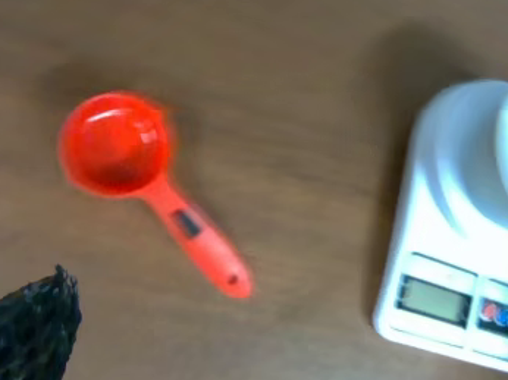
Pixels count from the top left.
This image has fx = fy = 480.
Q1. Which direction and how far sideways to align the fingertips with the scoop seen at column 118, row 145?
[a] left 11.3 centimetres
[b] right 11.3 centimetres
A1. a

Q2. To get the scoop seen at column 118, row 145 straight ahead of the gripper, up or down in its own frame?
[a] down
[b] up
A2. a

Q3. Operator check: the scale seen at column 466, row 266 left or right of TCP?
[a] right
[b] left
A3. a

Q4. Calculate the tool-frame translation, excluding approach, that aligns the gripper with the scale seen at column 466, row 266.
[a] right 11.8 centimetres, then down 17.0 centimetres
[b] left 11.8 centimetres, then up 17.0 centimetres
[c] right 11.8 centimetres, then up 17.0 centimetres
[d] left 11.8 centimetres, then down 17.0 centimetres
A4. a

